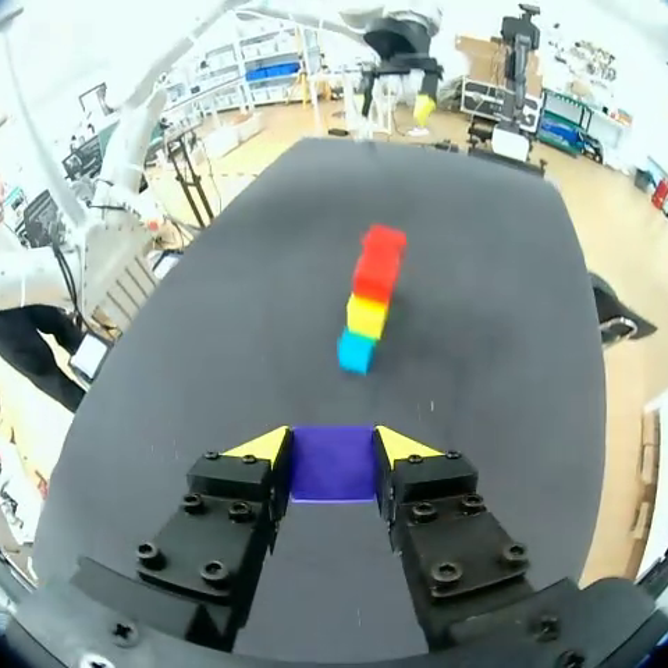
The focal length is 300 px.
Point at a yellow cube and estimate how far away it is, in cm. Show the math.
Pixel: (366, 316)
Edge pixels: (347, 312), (385, 323)
Apparent size = sqrt((385 - 347)**2 + (323 - 312)**2) = 40 px
Actual size ~ 3.3 cm
Distance from the camera = focal length * actual size / apparent size = 300 * 3.3 / 40 = 24.8 cm
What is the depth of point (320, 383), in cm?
30.5
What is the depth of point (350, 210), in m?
0.469
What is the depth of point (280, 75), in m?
3.231
